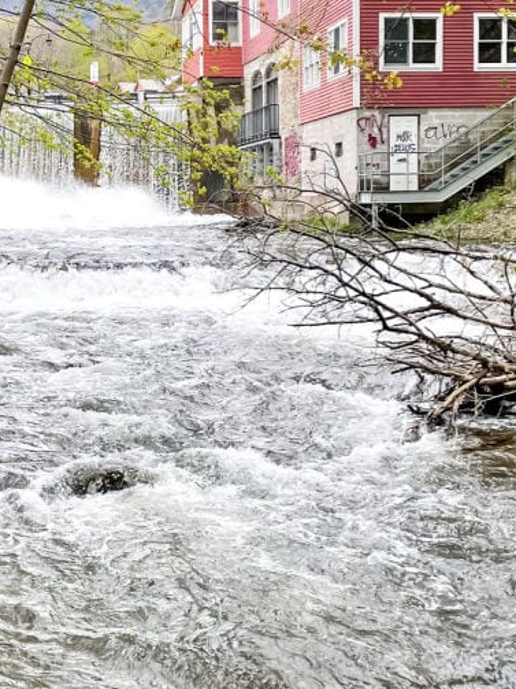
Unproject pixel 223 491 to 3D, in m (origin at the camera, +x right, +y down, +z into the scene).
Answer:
(-0.26, 1.08, 8.07)

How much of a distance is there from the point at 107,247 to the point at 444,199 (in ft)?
25.6

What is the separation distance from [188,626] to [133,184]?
2915cm

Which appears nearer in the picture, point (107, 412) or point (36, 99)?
point (36, 99)

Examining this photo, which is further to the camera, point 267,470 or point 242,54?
point 242,54

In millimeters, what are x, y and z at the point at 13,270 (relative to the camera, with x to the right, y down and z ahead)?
(-4064, -1231, 17048)

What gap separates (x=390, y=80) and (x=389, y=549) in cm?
301

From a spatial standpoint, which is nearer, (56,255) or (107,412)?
(107,412)

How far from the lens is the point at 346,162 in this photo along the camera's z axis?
2638 centimetres

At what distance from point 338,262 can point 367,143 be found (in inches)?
703

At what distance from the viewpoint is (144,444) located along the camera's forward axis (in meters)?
9.06

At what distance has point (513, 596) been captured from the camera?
6.20 metres

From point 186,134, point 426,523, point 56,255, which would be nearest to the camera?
point 186,134

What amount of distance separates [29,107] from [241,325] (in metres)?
9.09

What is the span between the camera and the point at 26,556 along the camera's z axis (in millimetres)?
6682

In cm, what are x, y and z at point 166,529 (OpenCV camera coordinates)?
(-62, 122, 721)

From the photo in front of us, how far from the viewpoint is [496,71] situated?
25816mm

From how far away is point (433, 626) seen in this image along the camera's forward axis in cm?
586

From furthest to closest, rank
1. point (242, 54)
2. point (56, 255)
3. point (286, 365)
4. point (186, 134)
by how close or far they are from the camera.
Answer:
1. point (242, 54)
2. point (56, 255)
3. point (286, 365)
4. point (186, 134)

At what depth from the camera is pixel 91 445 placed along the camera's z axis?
29.2ft

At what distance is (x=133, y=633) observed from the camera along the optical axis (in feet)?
18.6

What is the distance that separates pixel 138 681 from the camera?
203 inches

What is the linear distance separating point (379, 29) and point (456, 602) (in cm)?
1959
